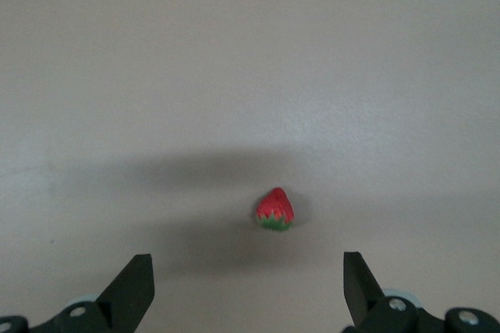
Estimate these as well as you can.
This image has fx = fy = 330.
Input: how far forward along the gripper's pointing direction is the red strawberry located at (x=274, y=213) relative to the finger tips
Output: Roughly 121mm.
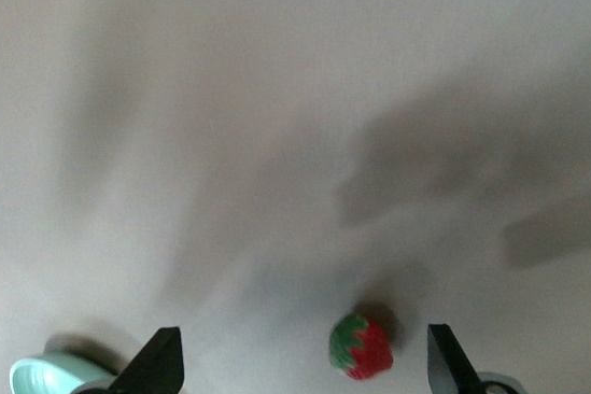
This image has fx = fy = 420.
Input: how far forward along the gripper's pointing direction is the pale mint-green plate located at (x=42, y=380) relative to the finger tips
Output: Roughly 200mm.
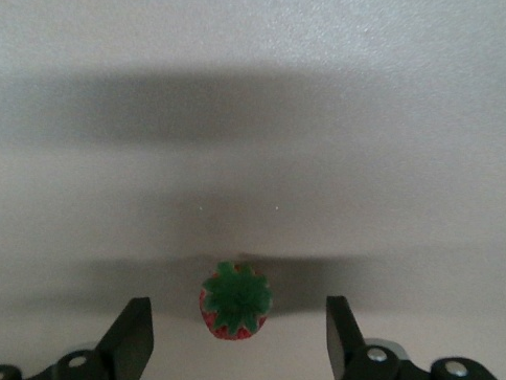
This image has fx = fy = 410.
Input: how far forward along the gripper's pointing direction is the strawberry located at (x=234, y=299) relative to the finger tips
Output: Roughly 11mm.
